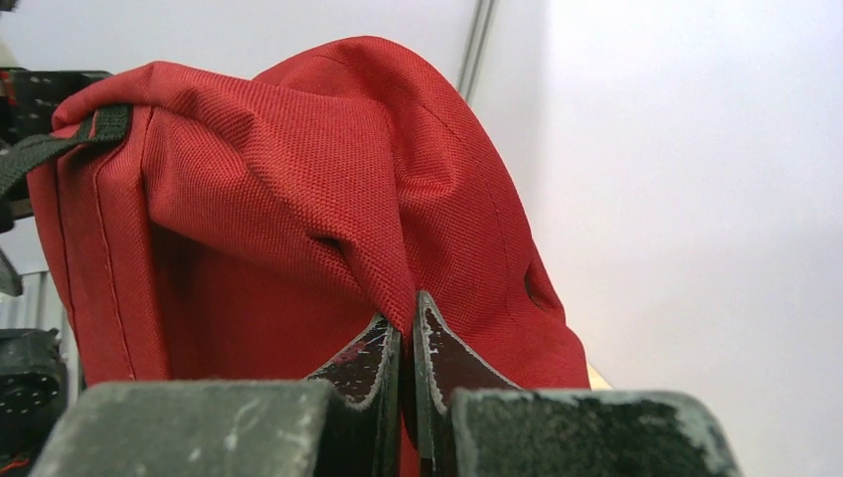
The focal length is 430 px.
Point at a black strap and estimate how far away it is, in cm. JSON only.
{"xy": [115, 113], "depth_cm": 15.4}
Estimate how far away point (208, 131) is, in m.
0.131
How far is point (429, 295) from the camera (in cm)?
13.7
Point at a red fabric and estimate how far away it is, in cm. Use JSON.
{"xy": [299, 196], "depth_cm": 11.9}
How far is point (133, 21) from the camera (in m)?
0.574
